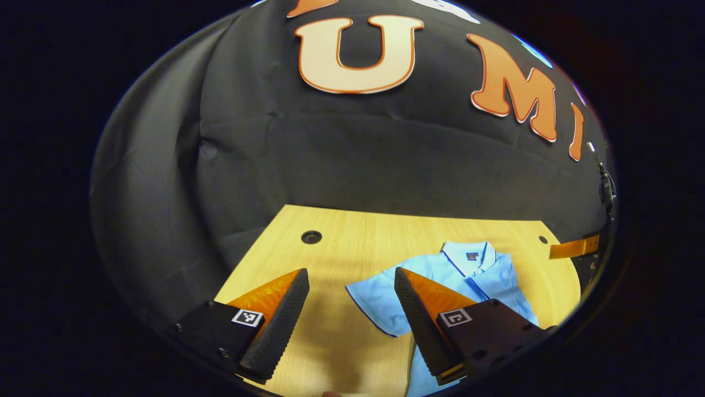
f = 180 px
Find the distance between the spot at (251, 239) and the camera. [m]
0.551

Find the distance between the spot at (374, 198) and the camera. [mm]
522

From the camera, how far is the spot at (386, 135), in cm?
40.1

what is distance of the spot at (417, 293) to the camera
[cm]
10.1

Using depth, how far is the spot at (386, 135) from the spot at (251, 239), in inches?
23.0

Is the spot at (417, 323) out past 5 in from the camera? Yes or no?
No.

